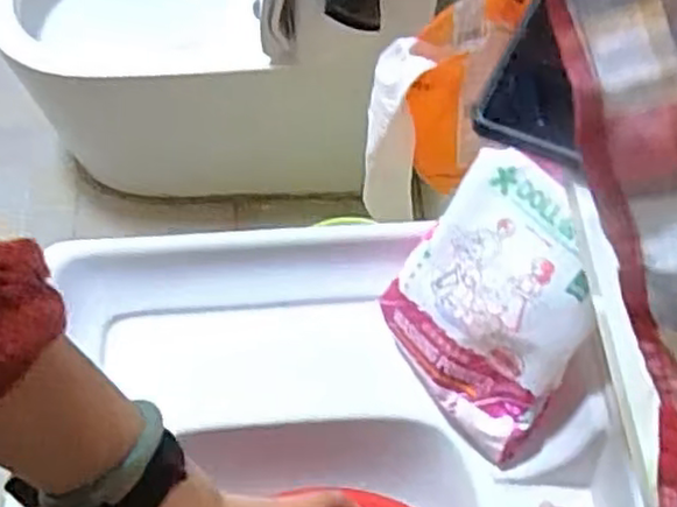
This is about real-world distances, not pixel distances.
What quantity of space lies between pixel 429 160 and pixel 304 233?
0.264 m

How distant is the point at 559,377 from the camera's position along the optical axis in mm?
591

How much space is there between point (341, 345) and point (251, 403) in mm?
93

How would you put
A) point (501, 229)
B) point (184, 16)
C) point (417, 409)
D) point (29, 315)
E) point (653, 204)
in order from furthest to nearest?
point (184, 16)
point (417, 409)
point (501, 229)
point (29, 315)
point (653, 204)

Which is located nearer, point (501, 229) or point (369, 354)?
point (501, 229)

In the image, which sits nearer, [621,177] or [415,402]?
[621,177]

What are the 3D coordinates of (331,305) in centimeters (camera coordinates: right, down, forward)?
(-0.6, 4.6, 70.5)

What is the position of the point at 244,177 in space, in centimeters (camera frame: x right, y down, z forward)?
(-17.1, -13.9, 143.4)

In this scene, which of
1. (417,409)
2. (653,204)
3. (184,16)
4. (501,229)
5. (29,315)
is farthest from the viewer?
(184,16)

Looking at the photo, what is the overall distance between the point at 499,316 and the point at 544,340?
37mm

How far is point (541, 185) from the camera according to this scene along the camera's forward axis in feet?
1.891

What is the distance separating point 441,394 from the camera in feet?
2.113

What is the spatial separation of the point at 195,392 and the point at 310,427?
0.102m

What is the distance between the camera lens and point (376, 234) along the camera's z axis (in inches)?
27.39

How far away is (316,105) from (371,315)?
1.985ft

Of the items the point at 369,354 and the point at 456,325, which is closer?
the point at 456,325

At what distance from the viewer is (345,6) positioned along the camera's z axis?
40.72 inches

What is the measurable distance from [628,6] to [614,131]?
0.107 ft

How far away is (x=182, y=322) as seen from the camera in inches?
27.18

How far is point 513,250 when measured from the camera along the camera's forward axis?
58.6 centimetres

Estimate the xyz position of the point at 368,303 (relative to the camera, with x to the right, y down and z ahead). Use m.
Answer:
(0.027, 0.045, 0.706)

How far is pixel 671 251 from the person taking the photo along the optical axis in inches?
8.45

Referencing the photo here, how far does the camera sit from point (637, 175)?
21.4 cm
